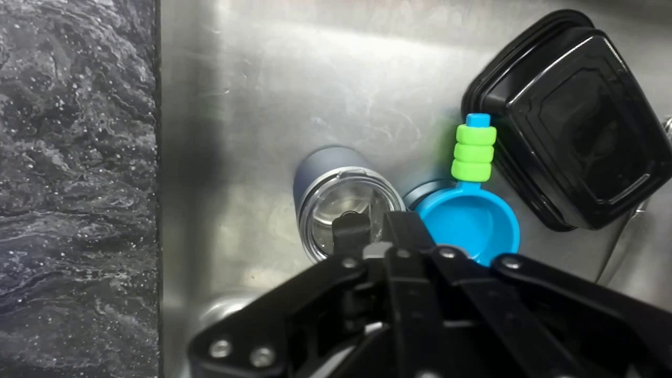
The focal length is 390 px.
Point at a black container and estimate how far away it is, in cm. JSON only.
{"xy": [583, 126], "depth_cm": 36.8}
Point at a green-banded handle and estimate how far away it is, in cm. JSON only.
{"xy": [473, 153], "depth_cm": 36.9}
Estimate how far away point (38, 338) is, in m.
0.281
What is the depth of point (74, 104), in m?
0.235
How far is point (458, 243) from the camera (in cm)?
44.7
